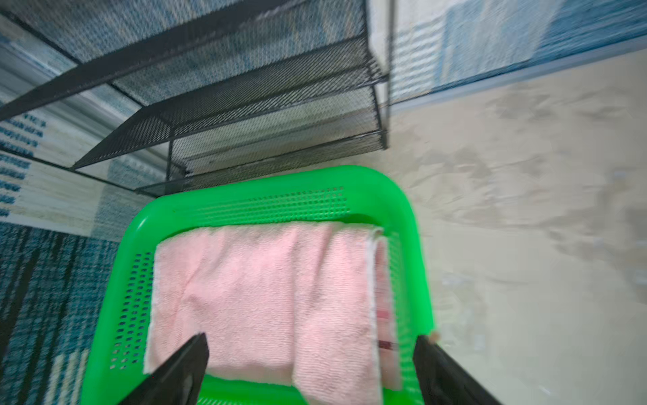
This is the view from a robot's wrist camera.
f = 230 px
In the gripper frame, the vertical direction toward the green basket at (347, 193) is down.
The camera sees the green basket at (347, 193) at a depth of 0.259 m.
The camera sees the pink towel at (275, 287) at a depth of 0.300 m.
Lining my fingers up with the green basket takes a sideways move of 0.045 m right.
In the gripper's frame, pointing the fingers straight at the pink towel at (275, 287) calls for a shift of 0.044 m left and 0.149 m down.
